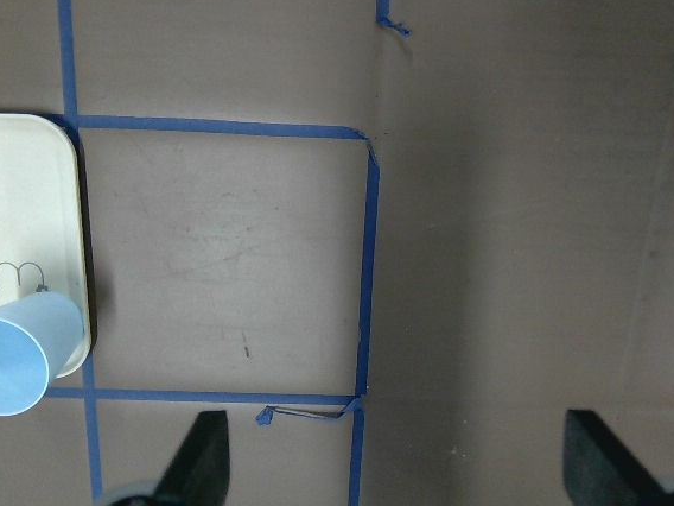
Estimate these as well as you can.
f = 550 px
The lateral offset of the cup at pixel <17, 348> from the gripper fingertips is 296 mm to the left.
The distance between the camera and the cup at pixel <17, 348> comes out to 453 mm.
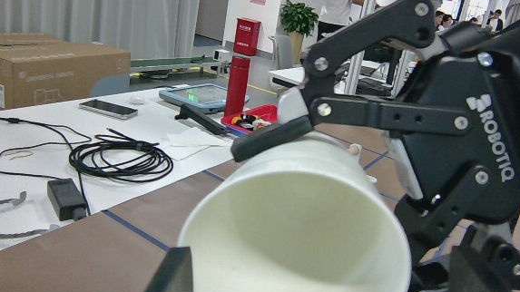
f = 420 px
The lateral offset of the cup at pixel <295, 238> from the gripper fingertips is 11 mm to the left.
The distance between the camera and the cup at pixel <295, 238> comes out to 202 mm.
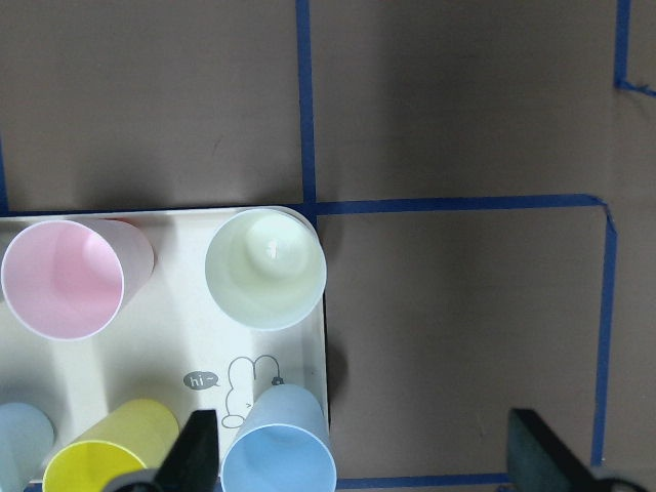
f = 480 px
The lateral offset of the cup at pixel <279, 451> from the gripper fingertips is 56 mm to the left.
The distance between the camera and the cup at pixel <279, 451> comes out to 387 mm.
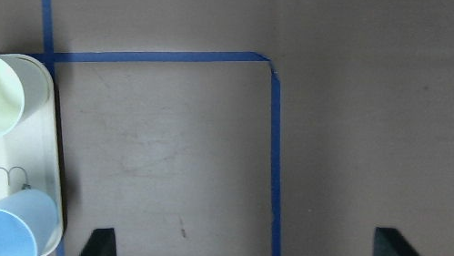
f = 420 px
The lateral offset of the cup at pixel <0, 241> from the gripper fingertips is 238 mm to the left.
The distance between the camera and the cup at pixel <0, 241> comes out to 437 mm.
